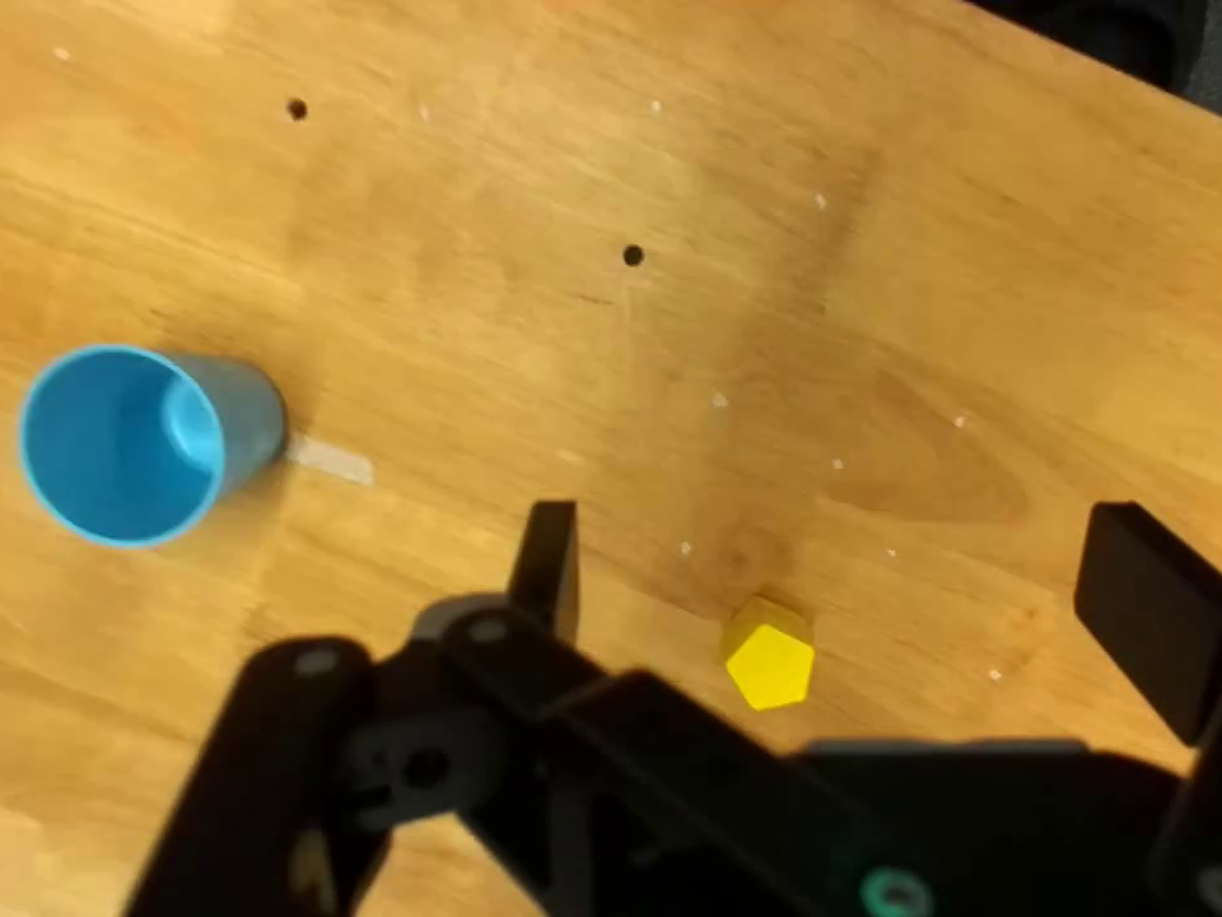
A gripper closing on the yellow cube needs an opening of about 1.5 inches.
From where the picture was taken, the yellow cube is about 16.2 inches away.
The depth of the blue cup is 15.3 inches.
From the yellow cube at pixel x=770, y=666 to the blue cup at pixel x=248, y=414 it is 9.7 inches.
